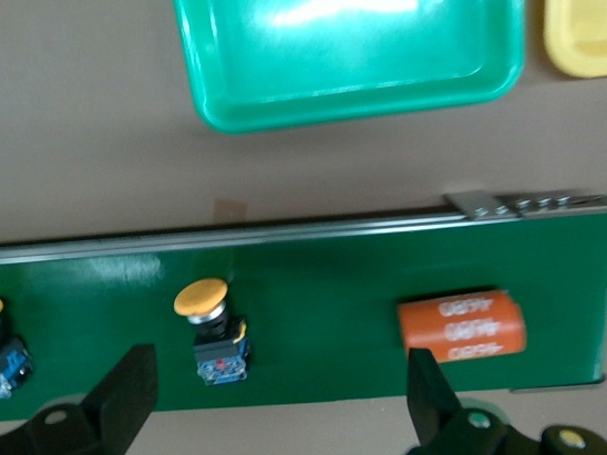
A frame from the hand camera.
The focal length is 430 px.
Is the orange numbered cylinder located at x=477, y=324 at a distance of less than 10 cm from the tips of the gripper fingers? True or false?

false

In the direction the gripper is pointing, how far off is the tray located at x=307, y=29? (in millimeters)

195 mm

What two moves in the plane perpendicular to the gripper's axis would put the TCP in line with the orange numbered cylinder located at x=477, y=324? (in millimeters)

130 mm to the right, then 45 mm down

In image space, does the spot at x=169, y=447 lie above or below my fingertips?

below

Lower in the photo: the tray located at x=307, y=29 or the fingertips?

the fingertips

